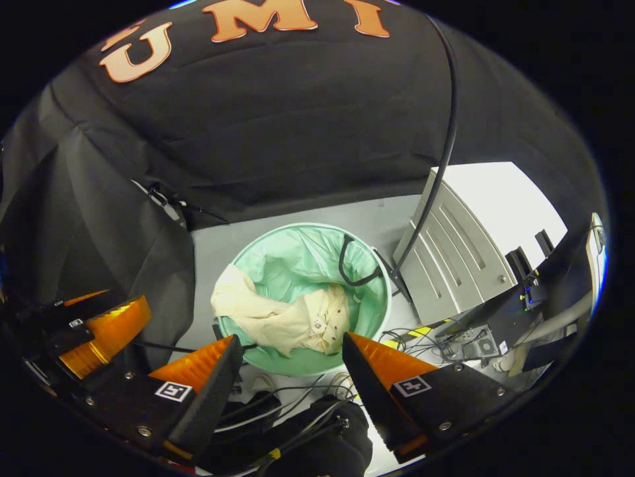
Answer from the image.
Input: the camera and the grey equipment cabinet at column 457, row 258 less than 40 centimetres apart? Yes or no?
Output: no
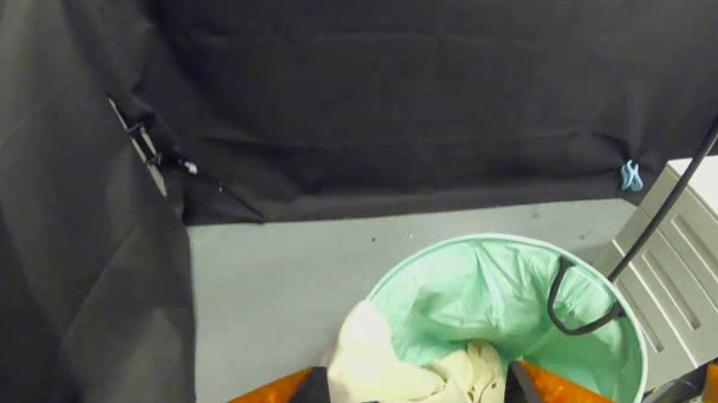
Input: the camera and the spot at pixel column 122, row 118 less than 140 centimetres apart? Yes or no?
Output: yes
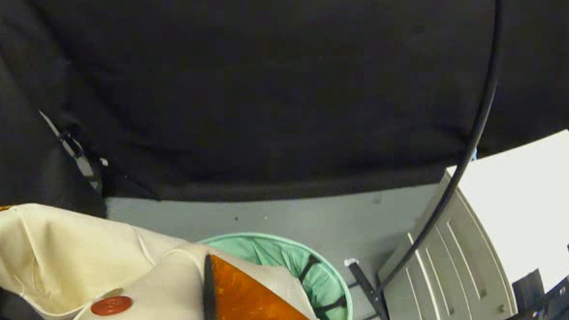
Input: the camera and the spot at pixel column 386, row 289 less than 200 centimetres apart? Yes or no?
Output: yes
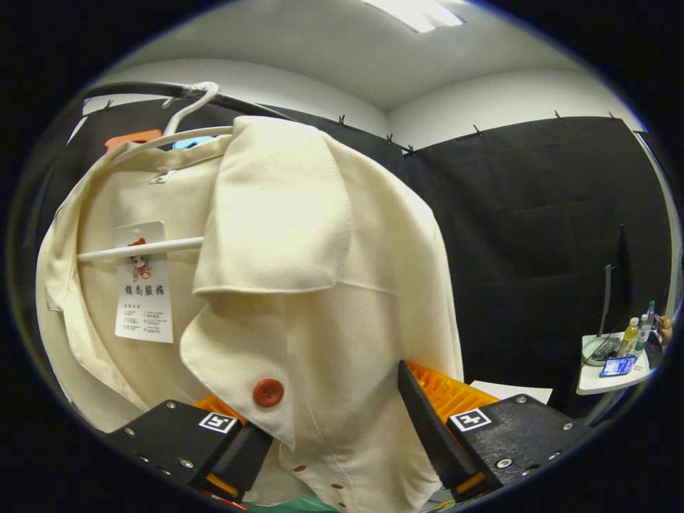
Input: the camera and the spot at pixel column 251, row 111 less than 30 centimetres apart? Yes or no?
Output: yes
